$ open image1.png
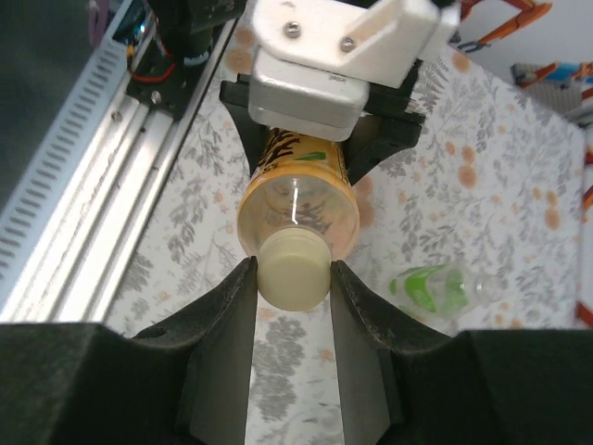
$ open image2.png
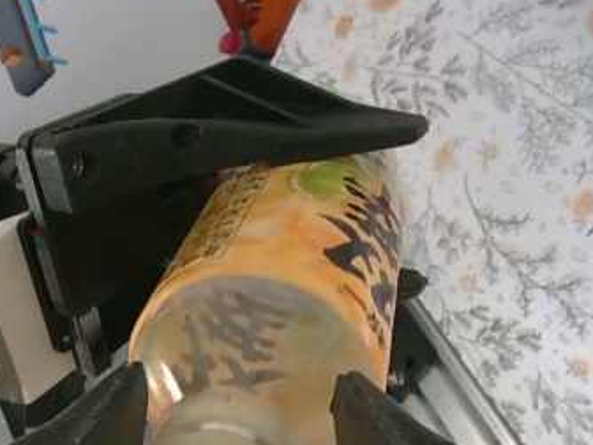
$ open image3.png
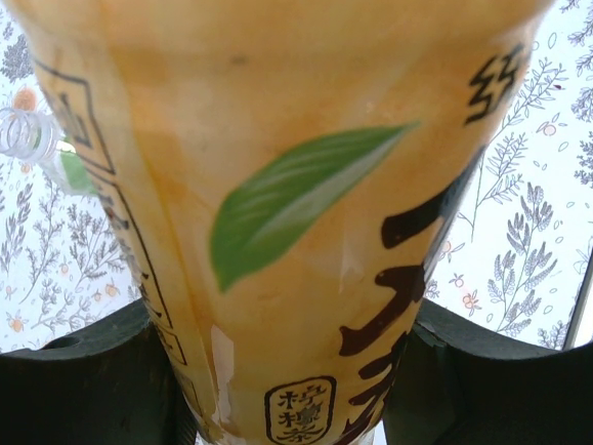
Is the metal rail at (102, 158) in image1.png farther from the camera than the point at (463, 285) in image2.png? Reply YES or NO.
NO
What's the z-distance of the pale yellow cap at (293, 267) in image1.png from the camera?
approx. 0.148 meters
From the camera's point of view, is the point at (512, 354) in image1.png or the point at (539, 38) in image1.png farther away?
the point at (539, 38) in image1.png
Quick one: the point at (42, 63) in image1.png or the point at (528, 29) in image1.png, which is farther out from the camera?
the point at (528, 29) in image1.png
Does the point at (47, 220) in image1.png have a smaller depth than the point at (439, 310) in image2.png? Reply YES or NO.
YES
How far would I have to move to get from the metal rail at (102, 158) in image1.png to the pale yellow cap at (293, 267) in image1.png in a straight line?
approx. 0.357 meters
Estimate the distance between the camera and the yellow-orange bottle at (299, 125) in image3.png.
approx. 0.046 meters
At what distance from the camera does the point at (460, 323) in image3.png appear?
approx. 0.088 meters
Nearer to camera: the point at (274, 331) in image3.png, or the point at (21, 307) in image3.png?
the point at (274, 331) in image3.png
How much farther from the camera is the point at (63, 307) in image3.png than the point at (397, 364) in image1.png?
0.366 meters
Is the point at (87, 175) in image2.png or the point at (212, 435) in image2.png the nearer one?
the point at (212, 435) in image2.png
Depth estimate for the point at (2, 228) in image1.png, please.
approx. 0.367 meters
